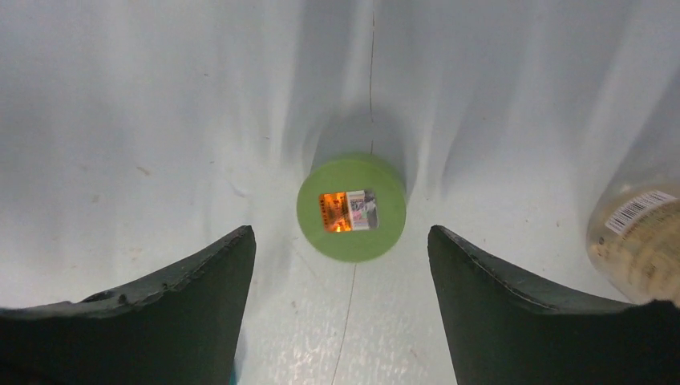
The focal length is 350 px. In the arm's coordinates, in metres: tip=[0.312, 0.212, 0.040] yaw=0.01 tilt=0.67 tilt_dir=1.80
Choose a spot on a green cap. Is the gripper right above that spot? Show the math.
Green cap: at (352, 207)
Where the gripper would land: (344, 228)
Gap right in the picture ≈ 0.003 m
Gap up in the picture ≈ 0.010 m
Picture right, in the arm's axes = (cos(yaw), sin(yaw)) = (cos(0.01), sin(0.01)) = (1.000, 0.010)
Picture up, in the arm's axes = (-sin(yaw), cos(yaw)) = (-0.010, 1.000)
Move = gap right × picture right + gap up × picture up = 0.003 × (1.000, 0.010) + 0.010 × (-0.010, 1.000) = (0.003, 0.010) m
Target = tip + move = (0.312, 0.212) + (0.003, 0.010) = (0.315, 0.222) m
Distance to move = √(0.003² + 0.010²) = 0.010 m
Lined up (within 0.02 m)? 0.010 < 0.02, so yes
